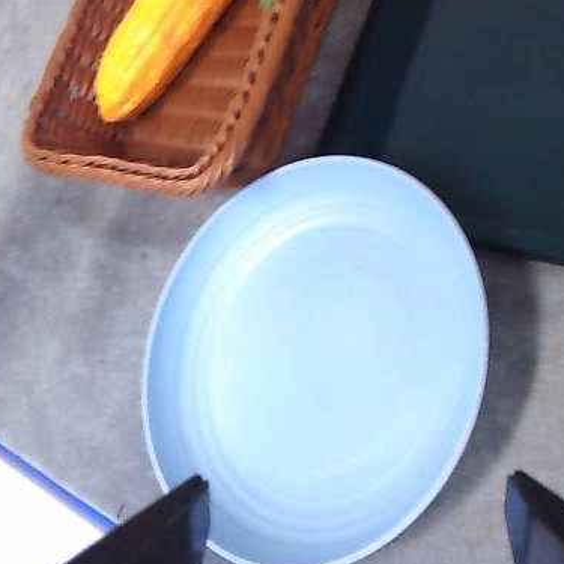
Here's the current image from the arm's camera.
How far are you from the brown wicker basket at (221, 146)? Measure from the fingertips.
0.257 m
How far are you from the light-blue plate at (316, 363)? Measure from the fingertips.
0.225 m
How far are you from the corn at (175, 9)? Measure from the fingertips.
0.387 m
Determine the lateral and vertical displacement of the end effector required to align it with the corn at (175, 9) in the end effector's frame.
left by 0.111 m; up by 0.105 m
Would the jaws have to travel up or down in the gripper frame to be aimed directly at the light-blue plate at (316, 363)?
down
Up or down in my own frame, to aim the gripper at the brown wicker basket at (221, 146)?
up
